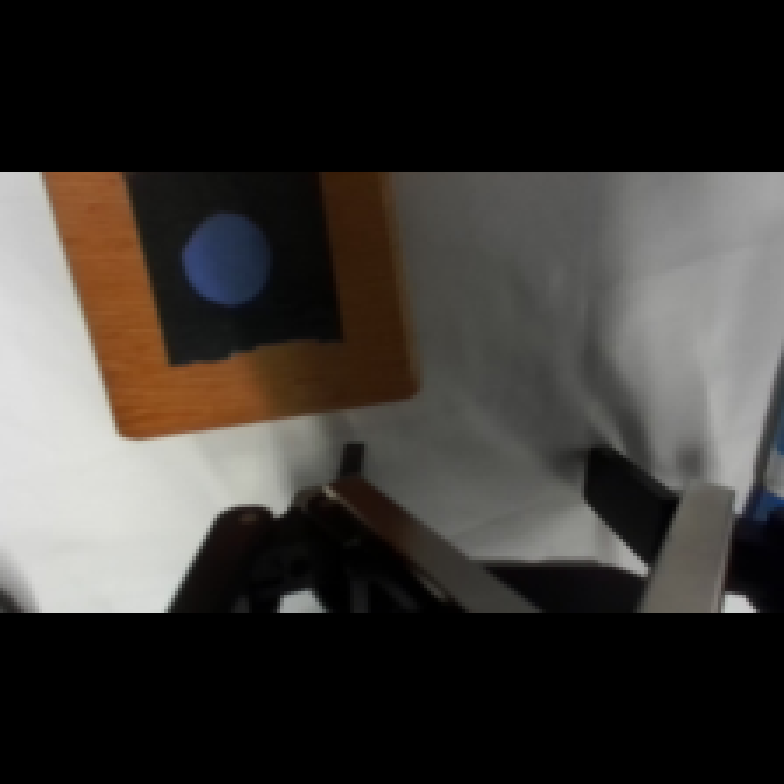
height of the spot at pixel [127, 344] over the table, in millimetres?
36 mm
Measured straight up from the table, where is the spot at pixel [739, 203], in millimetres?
0 mm
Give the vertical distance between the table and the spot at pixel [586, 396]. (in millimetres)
0 mm
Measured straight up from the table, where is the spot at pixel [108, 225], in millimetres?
37 mm
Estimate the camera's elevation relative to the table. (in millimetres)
146 mm
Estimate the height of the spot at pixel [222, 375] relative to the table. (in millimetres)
35 mm
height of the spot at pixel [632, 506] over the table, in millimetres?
29 mm
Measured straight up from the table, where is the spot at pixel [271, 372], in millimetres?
36 mm
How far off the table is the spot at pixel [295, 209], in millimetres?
37 mm
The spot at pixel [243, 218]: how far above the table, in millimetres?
36 mm
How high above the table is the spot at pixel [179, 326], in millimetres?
36 mm
